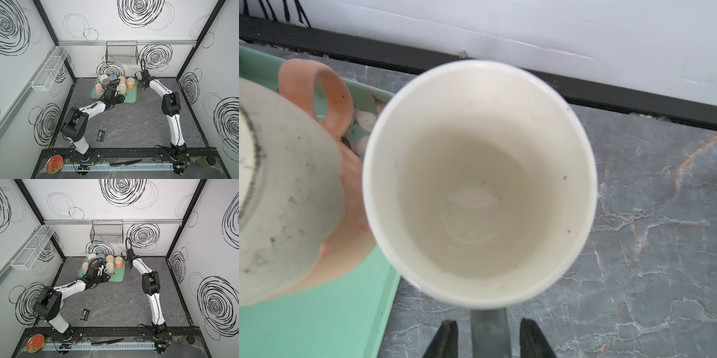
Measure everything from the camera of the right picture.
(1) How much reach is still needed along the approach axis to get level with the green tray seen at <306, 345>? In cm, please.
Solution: 3.1 cm
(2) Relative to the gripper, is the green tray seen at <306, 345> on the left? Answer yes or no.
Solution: Yes
